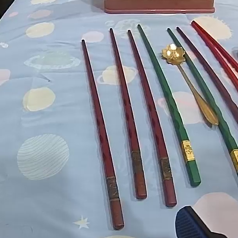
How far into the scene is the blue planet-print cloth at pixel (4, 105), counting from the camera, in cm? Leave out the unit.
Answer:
24.1
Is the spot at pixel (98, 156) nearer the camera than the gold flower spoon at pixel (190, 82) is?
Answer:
yes
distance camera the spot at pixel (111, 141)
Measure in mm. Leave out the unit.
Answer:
207
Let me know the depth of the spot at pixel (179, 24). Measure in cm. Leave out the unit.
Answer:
32.9
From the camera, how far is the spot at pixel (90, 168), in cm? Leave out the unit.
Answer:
19.1
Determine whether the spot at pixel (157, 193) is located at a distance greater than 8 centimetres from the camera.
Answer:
yes
